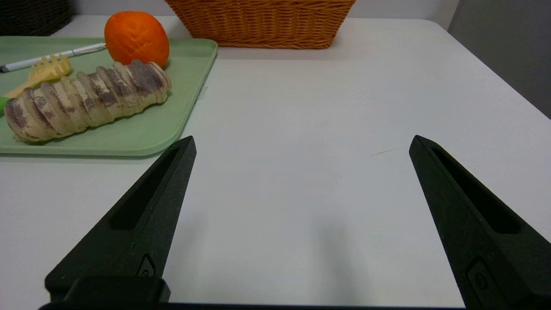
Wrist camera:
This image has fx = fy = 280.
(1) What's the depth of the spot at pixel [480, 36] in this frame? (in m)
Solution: 0.577 m.
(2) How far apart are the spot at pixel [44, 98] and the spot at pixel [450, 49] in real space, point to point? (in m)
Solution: 0.539 m.
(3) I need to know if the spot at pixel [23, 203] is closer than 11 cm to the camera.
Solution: No.
